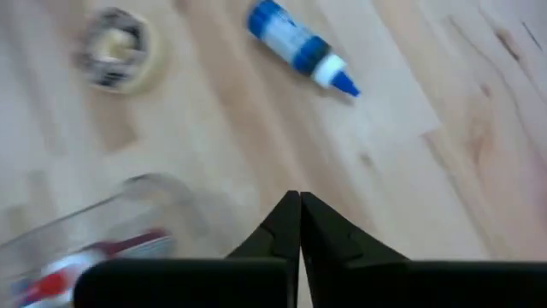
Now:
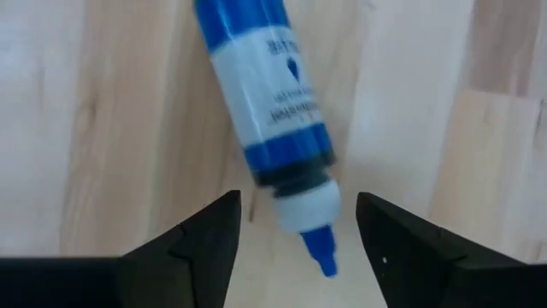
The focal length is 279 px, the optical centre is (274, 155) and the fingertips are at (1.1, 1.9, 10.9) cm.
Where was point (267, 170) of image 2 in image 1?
[304, 60]
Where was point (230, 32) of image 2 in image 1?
[262, 23]
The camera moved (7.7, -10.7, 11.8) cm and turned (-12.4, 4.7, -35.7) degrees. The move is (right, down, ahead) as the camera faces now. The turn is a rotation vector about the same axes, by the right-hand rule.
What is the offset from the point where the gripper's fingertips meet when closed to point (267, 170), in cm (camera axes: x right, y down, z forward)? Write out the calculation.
Same point in image 1: (304, 60)
Lens distortion: small
With the camera's turn undone = (304, 60) rotated by (12.4, -4.7, 35.7) degrees = (357, 25)
Shift in y = 25 - 170 = -145 px
Pixels from centre = 25 - 155 = -130 px
Depth = (focal length × move down - pixels from centre × move ahead) / shift = (279 × (-10.7) - (-130) × 11.8) / (-145) = (-2985.3 - (-1534)) / (-145) = -1451.3 / (-145) = 10.0 cm
Right of the camera = (x - centre x) × depth / focal length = (267 - 274) × 10.0 / 279 = -0.3 cm
Down from the camera = (y - centre y) × depth / focal length = (170 - 155) × 10.0 / 279 = 0.5 cm
From the fingertips = (right, down, depth) - fingertips = (-0.3, 0.5, 10.0) - (1.1, 1.9, 10.9) = (-1.4, -1.4, -0.9) cm
Would the fingertips close on that exact spot? maybe
